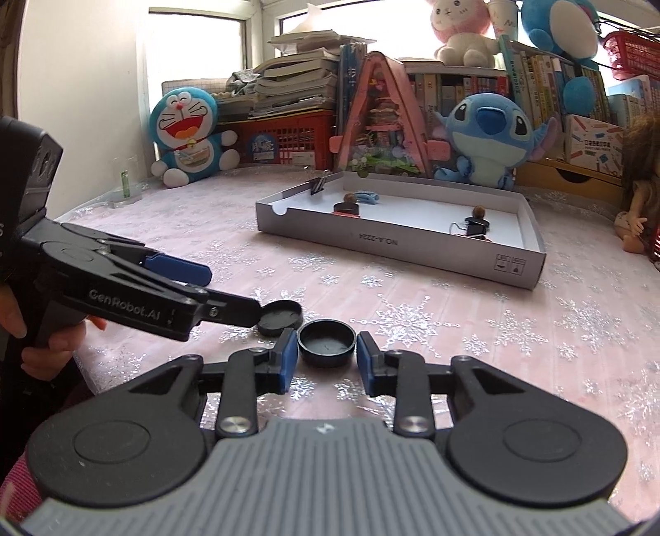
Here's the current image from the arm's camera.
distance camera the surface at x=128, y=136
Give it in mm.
564 mm
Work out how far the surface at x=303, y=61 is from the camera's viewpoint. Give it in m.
0.551 m
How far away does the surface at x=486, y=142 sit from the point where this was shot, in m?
0.388 m
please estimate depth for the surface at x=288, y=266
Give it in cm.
27.6 cm
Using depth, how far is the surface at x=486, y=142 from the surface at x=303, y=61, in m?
0.413 m
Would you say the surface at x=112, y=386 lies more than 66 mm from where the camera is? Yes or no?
yes
